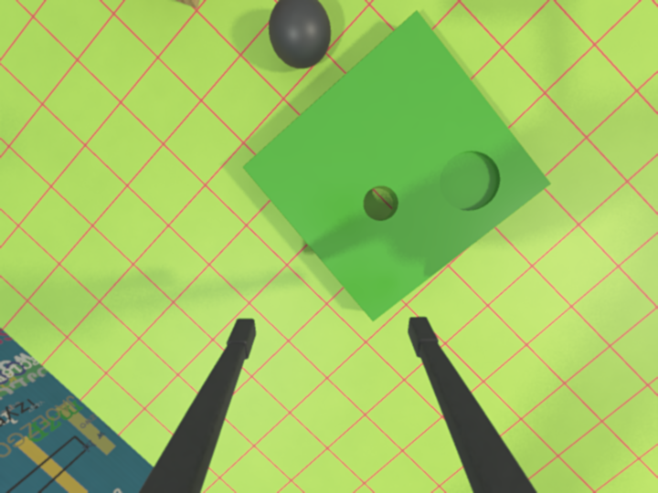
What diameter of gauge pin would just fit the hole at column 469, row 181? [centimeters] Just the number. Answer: 3.9
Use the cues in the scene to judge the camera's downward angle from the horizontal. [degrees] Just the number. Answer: 83
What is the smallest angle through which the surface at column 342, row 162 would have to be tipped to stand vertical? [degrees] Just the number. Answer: 90
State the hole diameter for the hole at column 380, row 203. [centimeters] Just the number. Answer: 2.3
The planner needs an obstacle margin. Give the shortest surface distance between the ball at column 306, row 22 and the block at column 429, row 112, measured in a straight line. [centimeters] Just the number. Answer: 1.9
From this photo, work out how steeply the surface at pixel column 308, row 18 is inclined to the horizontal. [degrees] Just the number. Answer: 24
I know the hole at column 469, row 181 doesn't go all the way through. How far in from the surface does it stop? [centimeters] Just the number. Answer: 0.5
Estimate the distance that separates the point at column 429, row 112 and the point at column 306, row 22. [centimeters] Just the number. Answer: 9.1
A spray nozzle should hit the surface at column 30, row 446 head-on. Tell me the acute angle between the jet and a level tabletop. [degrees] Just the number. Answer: 0
